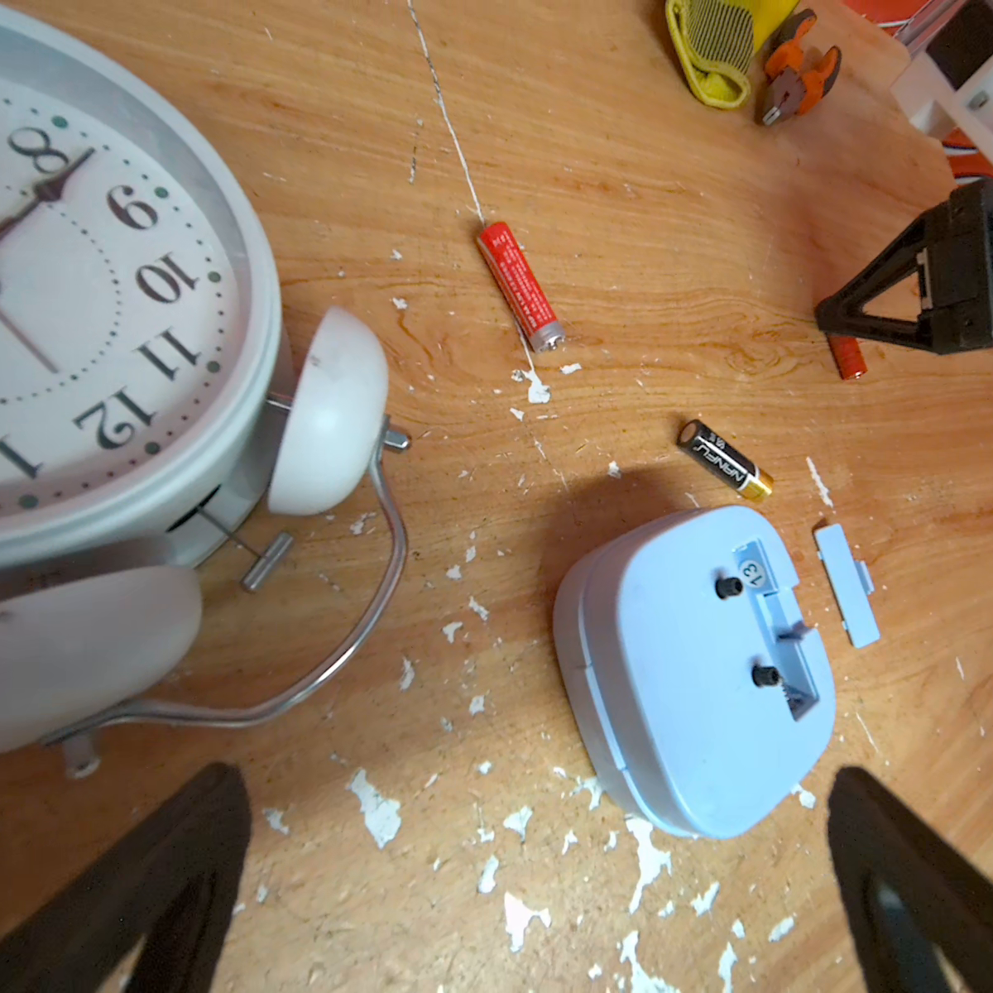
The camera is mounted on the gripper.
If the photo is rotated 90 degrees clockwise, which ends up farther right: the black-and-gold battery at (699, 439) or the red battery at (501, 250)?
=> the red battery
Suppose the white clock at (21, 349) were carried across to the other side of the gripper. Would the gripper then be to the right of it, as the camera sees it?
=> no
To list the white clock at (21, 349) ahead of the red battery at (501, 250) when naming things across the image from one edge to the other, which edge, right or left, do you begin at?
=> left
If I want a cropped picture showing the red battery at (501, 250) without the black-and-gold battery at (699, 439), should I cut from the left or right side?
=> right
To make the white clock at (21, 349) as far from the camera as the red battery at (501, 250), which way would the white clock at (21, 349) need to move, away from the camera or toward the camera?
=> away from the camera
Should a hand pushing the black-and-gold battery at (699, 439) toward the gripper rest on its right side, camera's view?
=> yes
